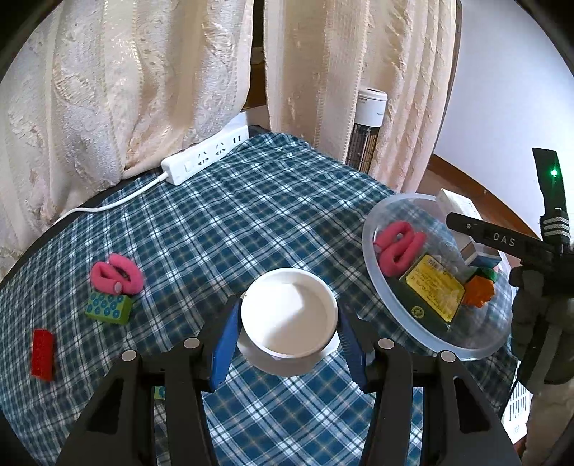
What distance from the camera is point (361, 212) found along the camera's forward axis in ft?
0.917

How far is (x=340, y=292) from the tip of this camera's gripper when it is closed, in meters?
0.090

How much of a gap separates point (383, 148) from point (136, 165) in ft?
2.684

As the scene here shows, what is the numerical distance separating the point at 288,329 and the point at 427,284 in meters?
0.139

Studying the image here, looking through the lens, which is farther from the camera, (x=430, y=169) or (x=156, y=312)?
(x=430, y=169)

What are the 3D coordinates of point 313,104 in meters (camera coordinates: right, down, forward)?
(0.060, -0.325, 0.445)

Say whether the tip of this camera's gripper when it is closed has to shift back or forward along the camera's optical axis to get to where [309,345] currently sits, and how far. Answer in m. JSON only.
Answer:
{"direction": "back", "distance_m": 0.029}

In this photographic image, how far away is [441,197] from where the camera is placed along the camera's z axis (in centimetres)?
21.8

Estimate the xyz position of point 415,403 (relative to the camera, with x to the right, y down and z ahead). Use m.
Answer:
(0.109, 0.137, 0.127)

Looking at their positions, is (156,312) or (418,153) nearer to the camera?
(156,312)

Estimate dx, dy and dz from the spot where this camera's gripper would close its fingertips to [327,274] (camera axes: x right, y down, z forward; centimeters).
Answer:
(4.0, -0.3, 8.8)

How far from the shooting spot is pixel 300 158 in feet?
1.237

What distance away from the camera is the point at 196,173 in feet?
1.136

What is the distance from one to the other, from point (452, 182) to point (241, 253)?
2.553 metres

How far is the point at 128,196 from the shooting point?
0.277 m

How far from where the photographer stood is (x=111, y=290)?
0.170 meters

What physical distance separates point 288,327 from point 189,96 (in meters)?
0.348

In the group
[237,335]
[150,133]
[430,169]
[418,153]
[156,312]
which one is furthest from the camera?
[430,169]

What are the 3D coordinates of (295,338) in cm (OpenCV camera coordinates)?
(0.4, 4.8, 10.3)

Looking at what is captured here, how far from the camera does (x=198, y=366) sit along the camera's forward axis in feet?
0.219

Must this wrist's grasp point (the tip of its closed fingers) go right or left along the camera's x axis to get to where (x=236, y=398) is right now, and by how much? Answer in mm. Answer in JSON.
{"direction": "left", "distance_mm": 40}

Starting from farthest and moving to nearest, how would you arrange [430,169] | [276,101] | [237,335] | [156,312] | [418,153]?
[430,169]
[418,153]
[276,101]
[156,312]
[237,335]

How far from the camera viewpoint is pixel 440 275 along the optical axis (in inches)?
6.95

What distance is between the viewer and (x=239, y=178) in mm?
330

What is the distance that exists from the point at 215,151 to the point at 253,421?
1.286 feet

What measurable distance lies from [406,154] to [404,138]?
10.3cm
